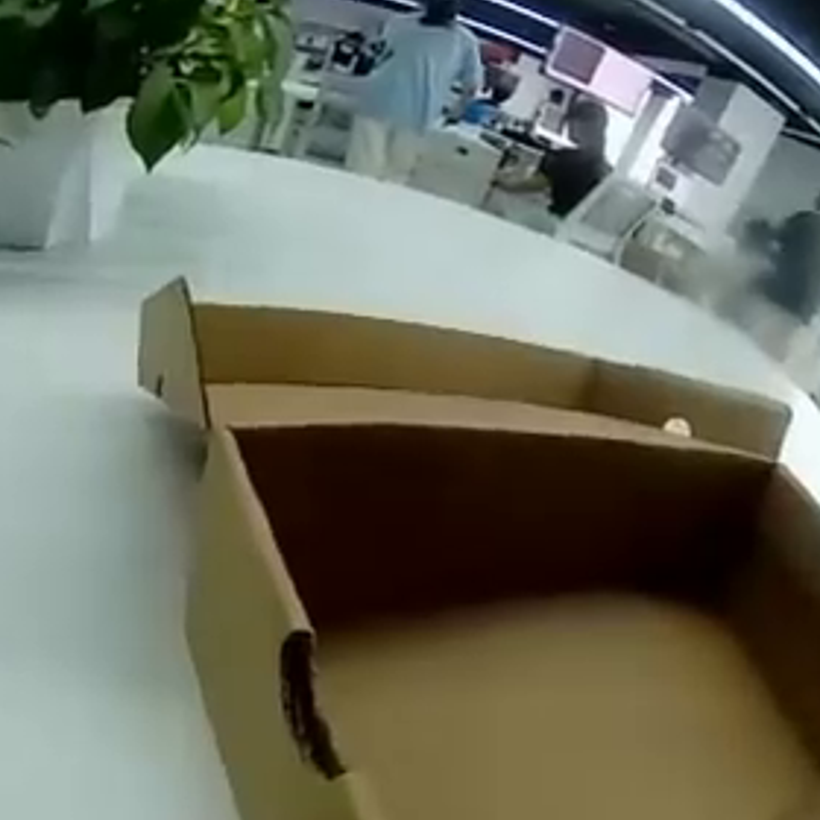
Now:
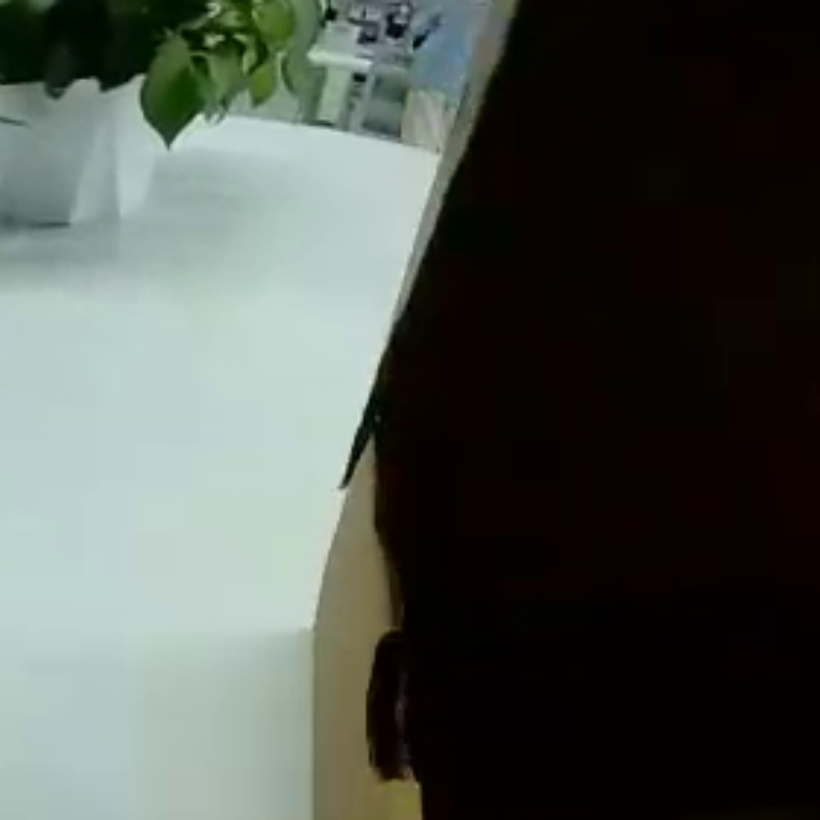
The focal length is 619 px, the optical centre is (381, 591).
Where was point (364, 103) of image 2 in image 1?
[308, 130]
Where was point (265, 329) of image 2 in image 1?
hidden
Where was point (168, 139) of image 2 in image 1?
[149, 164]
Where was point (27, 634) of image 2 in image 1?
[31, 650]
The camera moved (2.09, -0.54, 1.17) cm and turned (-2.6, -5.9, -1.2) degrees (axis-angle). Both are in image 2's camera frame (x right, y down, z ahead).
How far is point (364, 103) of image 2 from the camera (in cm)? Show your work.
In image 1: (308, 130)
Lens distortion: too large to triangulate
Depth by eye ≈ 222.6 cm
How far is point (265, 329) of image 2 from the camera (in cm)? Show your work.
In image 1: hidden, so can't triangulate
Depth by eye ≈ 33.0 cm
